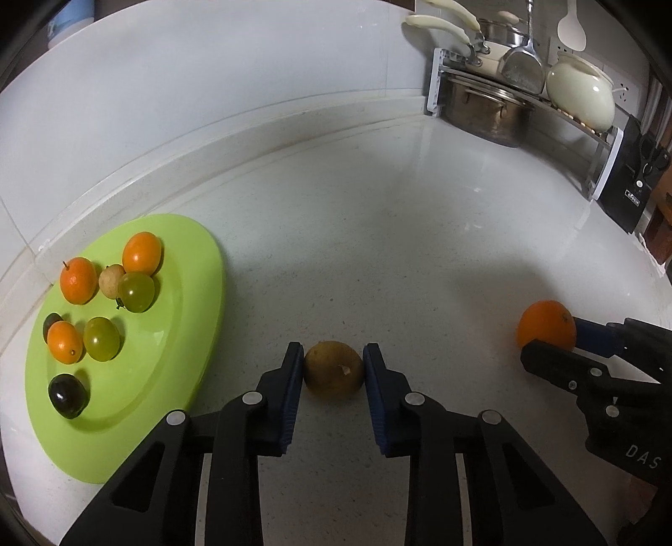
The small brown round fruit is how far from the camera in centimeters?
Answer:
10.1 centimeters
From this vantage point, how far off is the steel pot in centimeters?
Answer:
34.1 centimeters
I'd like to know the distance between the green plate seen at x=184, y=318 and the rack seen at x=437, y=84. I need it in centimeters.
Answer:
58.3 centimeters
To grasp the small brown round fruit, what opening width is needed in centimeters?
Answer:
2.5 centimeters
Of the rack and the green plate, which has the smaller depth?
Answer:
the green plate
